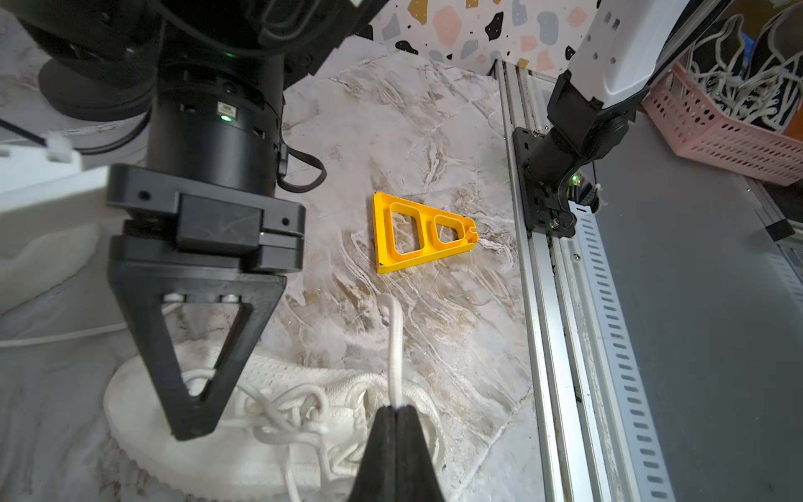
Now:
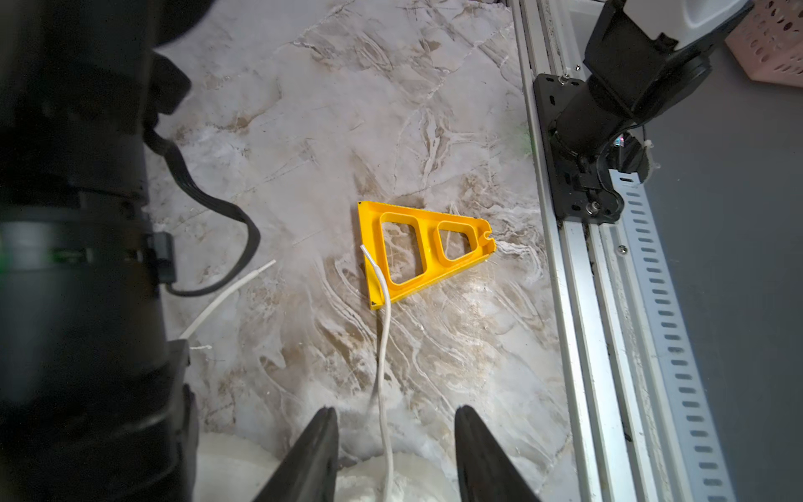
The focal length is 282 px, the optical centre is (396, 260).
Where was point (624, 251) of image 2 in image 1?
[577, 258]
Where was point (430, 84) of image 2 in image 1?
[434, 122]
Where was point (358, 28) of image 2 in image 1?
[381, 76]
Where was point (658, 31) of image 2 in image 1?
[591, 95]
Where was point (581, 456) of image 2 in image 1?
[540, 405]
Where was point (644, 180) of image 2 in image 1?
[595, 211]
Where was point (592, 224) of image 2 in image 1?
[554, 236]
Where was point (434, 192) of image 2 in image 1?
[432, 196]
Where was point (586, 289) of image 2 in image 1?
[548, 282]
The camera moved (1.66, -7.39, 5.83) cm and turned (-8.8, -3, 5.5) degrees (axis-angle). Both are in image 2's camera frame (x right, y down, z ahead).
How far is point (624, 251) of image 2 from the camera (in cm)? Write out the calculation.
Match in image 1: (577, 258)
Lens distortion: small
Corrected for the turn = (577, 258) rotated by (8.8, 3, -5.5) degrees = (599, 194)
Parallax in y = 194 - 251 = -57 px
Pixels from centre = 194 - 260 = -66 px
Depth = (focal length * move down - pixels from centre * move ahead) / parallax = (282 * (-7.39) - (-66) * 5.83) / (-57) = (-2083.98 - (-384.78)) / (-57) = -1699.2 / (-57) = 29.8 cm
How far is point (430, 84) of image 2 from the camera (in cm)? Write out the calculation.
Match in image 1: (434, 122)
Lens distortion: small, but non-square pixels can throw off triangulation
Depth ~ 35.6 cm
